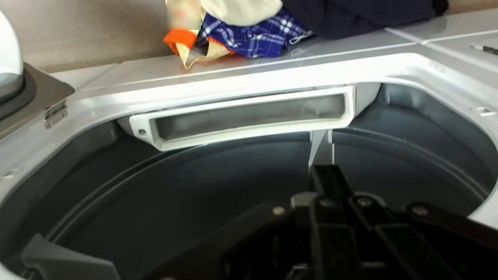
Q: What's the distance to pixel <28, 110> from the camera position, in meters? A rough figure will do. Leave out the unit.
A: 0.49
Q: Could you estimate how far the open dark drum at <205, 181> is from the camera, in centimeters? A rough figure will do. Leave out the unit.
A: 78
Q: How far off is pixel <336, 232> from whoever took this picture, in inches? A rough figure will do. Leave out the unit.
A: 4
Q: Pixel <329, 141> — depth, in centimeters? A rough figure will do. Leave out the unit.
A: 73
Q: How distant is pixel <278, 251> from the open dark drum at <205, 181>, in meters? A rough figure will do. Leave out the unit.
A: 0.67
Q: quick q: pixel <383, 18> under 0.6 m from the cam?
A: No
